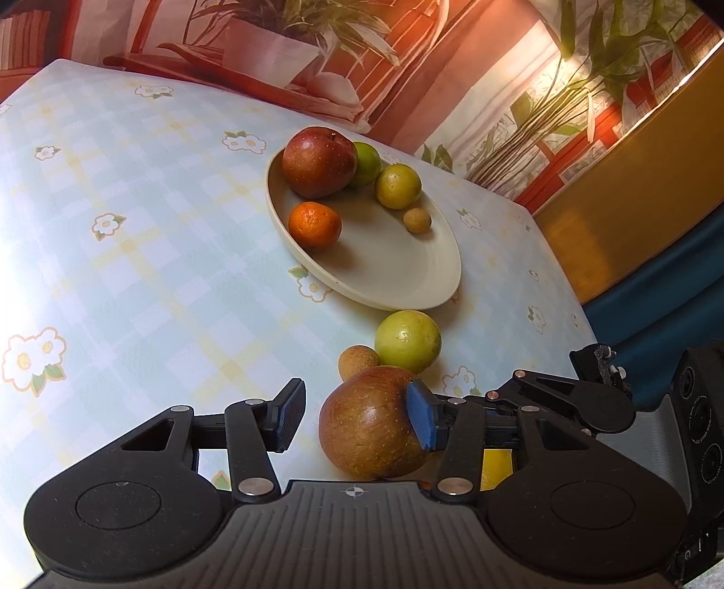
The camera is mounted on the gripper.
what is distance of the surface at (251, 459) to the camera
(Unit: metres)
0.067 metres
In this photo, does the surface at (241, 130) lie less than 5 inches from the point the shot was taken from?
No
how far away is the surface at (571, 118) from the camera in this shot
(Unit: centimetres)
47.2 centimetres
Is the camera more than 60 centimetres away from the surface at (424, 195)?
No
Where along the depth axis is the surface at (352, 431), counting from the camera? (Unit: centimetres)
13.2 centimetres
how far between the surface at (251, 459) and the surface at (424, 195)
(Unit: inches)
11.9 inches
